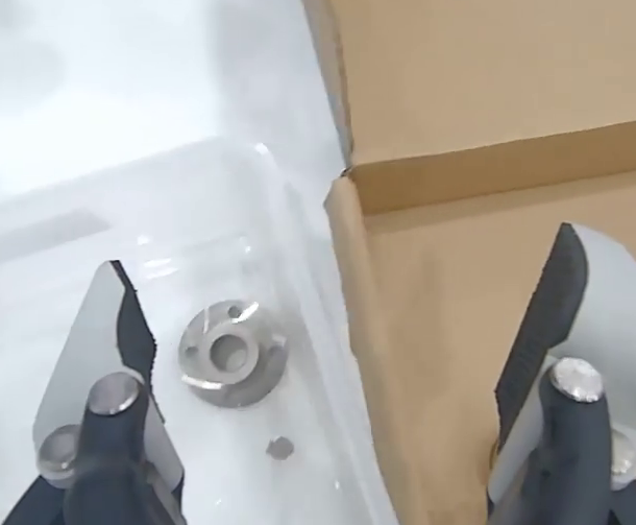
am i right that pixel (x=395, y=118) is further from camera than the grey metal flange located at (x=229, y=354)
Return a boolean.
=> False
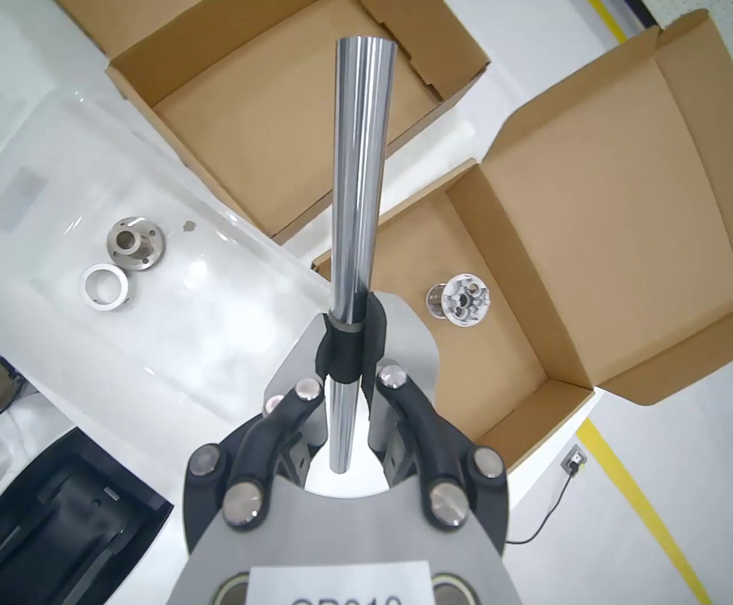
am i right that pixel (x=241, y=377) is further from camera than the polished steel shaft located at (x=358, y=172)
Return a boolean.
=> True
